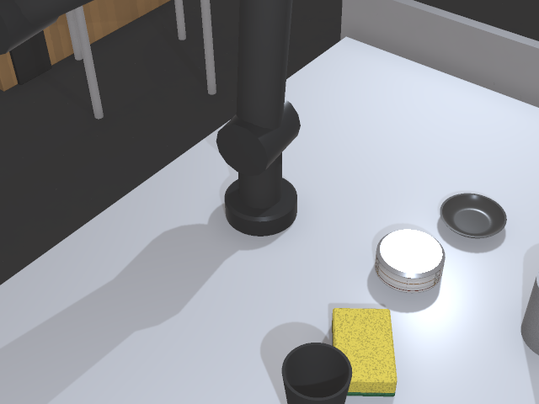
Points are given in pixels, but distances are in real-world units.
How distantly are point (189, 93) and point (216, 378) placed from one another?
1.847 meters

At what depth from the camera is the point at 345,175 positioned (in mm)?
1145

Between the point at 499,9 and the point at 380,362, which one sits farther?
the point at 499,9

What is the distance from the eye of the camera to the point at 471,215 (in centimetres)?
107.2

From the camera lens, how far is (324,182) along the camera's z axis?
1134 millimetres

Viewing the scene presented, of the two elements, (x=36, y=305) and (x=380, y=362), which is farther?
(x=36, y=305)

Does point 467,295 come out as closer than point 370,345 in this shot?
No

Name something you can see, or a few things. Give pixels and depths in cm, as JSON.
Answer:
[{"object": "sponge", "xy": [366, 349], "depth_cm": 87.4}, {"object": "can", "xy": [409, 261], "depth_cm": 96.6}]

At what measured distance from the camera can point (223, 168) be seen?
1161mm

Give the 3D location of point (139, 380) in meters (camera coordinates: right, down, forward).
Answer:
(-0.146, 0.200, 0.884)

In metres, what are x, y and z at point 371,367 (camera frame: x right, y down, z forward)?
(0.111, 0.180, 0.856)

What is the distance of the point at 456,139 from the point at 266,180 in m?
0.354

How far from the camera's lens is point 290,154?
118.3 cm

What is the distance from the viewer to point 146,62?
277.8 cm

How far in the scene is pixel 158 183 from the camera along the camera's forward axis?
3.736 feet

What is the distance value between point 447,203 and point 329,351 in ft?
1.204

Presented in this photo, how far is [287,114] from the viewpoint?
3.228ft

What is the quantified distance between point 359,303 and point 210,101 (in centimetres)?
171.9
